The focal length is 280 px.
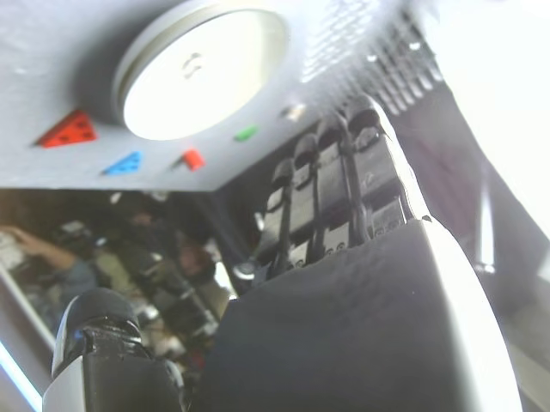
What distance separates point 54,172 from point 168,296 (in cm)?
228.1

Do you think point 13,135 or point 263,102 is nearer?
point 13,135

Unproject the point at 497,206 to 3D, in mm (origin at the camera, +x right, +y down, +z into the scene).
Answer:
(506, -33, 702)

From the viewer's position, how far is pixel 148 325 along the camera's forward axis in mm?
2328

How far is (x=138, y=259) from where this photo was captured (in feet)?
7.43

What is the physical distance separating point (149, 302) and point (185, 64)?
244.8 cm

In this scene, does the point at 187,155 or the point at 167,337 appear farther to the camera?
the point at 167,337

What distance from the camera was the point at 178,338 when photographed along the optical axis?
7.832 ft

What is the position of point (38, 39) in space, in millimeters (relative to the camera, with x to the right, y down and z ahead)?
(-163, -115, 174)

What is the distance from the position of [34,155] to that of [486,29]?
632mm

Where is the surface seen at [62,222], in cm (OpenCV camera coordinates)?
(-111.0, 1.6, 134.1)

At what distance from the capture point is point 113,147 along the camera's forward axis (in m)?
0.35

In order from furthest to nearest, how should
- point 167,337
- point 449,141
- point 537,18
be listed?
point 167,337 → point 449,141 → point 537,18

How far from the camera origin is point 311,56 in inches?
18.35

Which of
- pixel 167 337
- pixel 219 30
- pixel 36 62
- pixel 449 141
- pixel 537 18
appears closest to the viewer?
pixel 36 62

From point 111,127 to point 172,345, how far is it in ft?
8.27

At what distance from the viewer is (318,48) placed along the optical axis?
1.481ft

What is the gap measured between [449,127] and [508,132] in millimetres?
420

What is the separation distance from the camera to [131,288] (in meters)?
2.27

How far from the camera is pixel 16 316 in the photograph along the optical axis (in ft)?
1.49

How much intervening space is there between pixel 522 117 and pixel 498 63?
3.80 inches

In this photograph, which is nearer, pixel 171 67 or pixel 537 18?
pixel 171 67

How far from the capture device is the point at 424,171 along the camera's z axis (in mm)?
958
